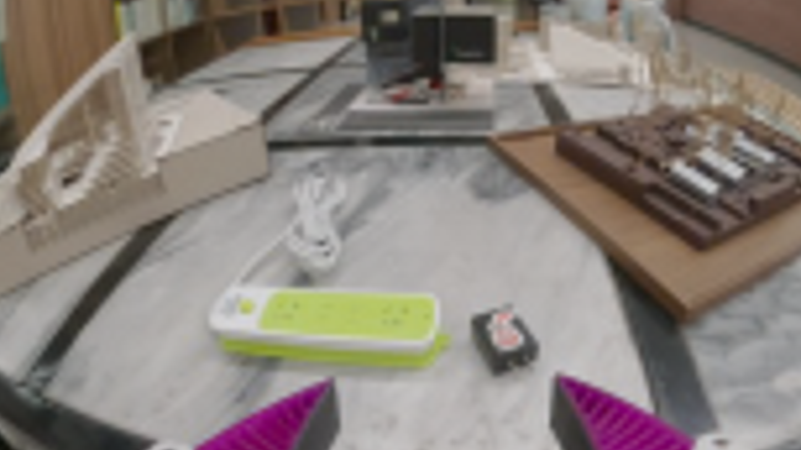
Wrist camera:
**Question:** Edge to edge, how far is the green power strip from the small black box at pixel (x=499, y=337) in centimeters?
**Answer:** Approximately 3 cm.

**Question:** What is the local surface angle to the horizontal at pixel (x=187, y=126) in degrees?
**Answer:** Approximately 2 deg.

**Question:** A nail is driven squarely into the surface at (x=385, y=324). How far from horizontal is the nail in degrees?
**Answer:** Approximately 89 deg.

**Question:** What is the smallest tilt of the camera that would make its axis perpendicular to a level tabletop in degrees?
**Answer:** Approximately 58 deg.

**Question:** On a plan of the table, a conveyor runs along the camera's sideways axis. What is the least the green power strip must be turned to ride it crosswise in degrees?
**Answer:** Approximately 80 deg.

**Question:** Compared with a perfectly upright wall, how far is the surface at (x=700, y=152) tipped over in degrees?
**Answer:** Approximately 80 deg.

